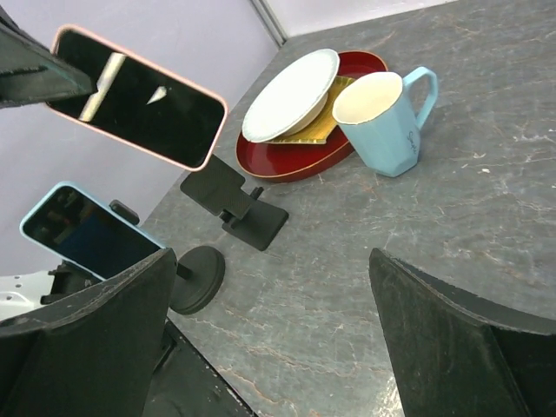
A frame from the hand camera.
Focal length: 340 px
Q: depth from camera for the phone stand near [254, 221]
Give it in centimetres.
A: 52.8 cm
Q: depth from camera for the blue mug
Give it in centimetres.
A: 35.8 cm
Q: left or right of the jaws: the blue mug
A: right
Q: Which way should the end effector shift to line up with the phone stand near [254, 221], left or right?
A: left
